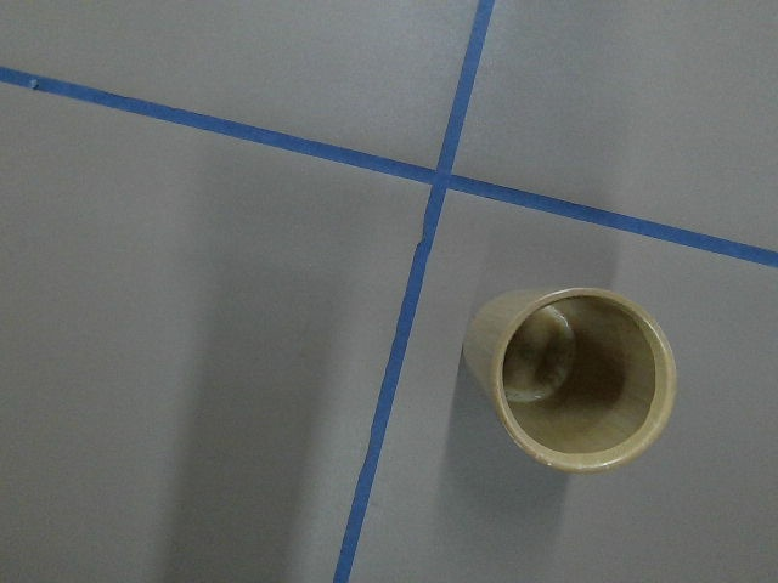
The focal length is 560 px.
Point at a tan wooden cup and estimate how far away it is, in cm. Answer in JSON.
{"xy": [584, 378], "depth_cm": 35.7}
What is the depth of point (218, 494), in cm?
38.2
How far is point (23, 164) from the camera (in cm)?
38.3
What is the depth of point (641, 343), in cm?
27.3
